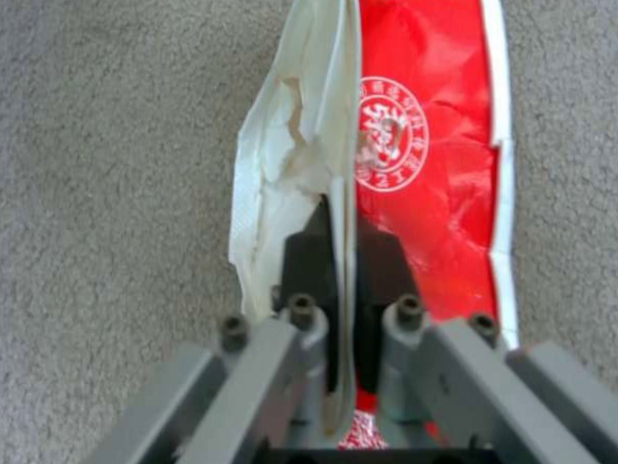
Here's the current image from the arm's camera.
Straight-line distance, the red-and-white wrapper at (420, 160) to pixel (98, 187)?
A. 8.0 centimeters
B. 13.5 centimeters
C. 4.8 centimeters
B
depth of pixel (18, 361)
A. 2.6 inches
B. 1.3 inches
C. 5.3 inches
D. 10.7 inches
C
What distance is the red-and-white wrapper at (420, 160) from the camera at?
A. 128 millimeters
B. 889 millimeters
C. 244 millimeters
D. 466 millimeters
A
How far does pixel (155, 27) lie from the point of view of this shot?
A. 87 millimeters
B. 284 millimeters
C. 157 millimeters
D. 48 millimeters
C
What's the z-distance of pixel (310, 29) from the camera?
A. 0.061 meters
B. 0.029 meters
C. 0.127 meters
C
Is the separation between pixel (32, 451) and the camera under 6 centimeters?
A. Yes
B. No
B
